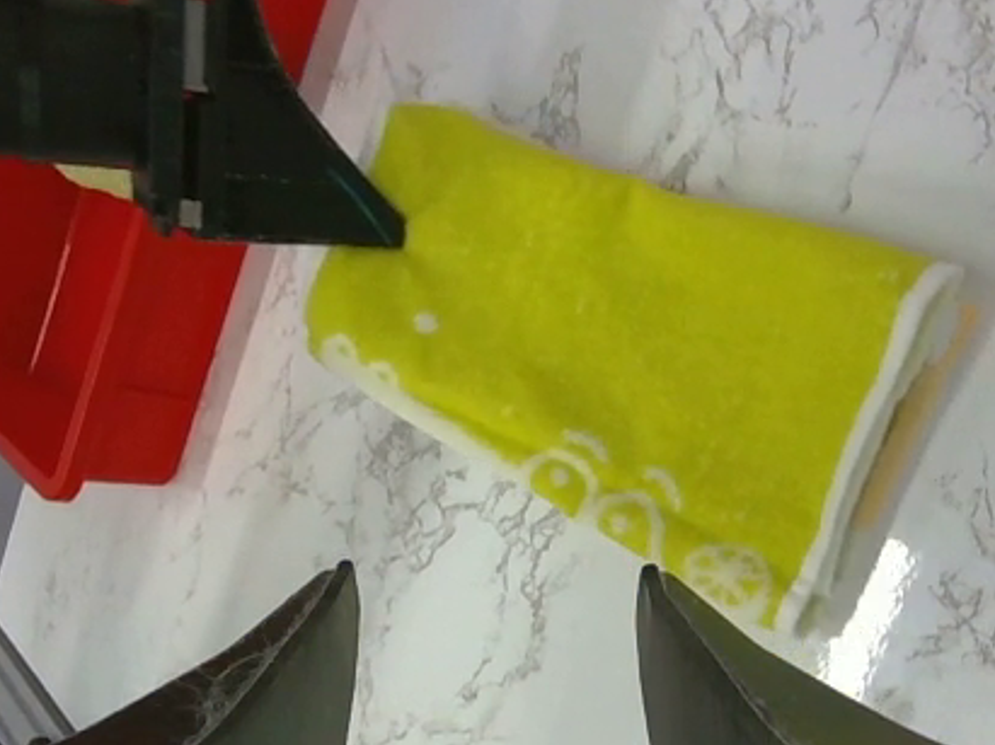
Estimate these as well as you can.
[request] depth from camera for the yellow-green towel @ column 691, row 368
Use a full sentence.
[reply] Along the camera's viewing axis, the yellow-green towel @ column 691, row 368 is 13.5 in out.
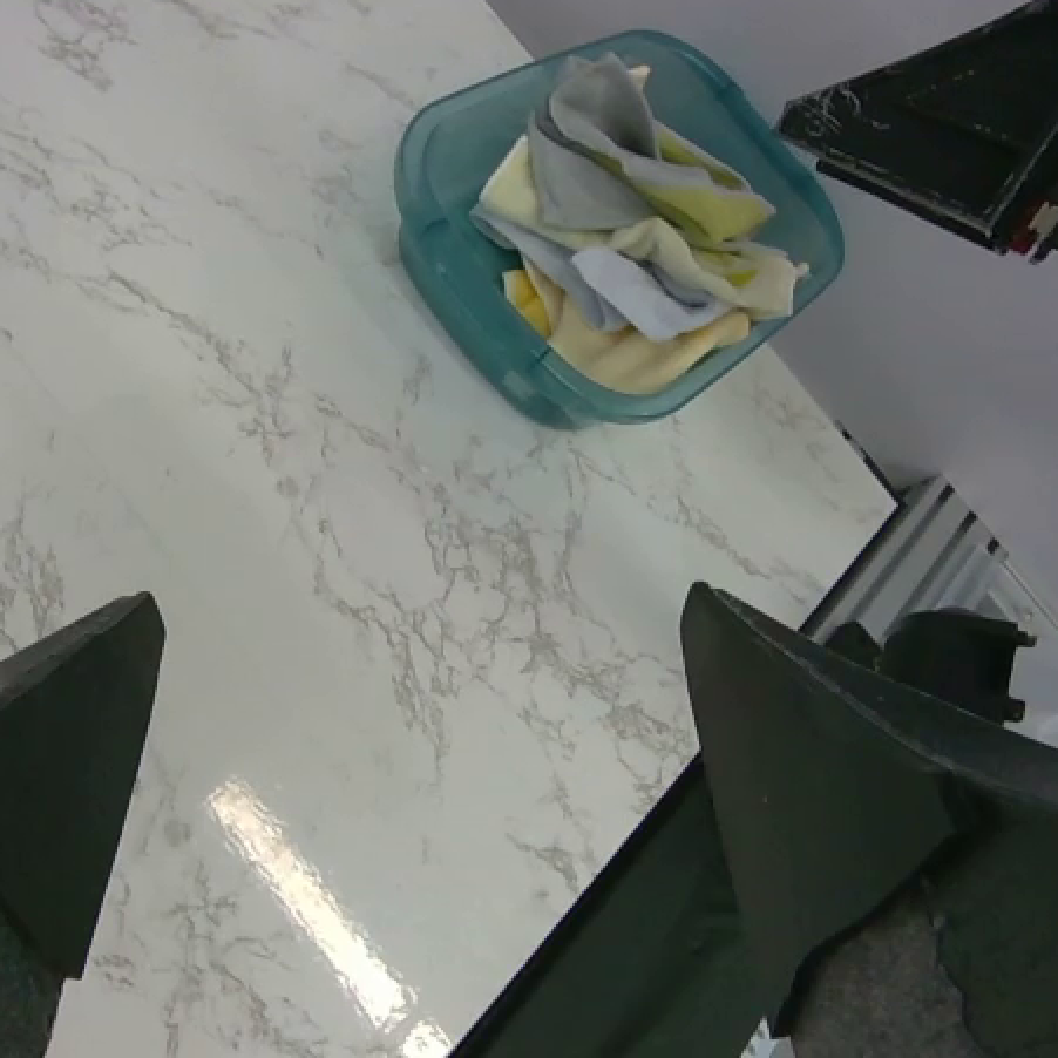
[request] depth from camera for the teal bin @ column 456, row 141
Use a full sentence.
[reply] Along the camera's viewing axis, the teal bin @ column 456, row 141 is 23.5 in out.
